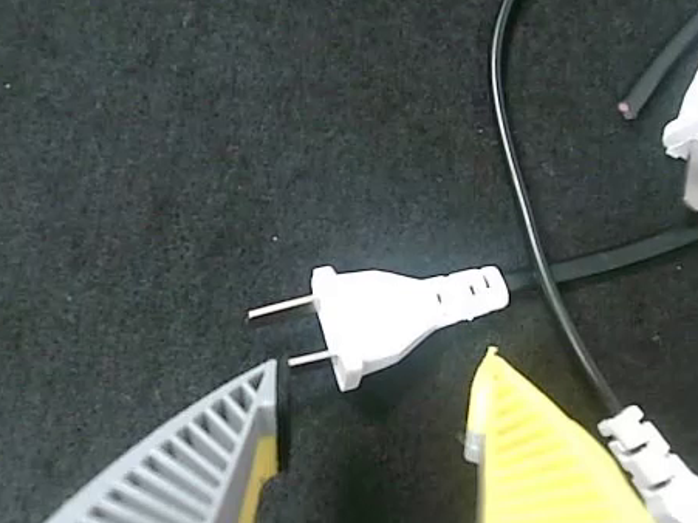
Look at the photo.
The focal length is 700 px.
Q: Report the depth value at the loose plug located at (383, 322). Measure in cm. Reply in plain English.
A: Estimated at 13.8 cm.
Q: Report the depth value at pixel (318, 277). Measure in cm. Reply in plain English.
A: Estimated at 14.3 cm.
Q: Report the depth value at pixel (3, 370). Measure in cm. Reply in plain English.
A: Estimated at 14.8 cm.
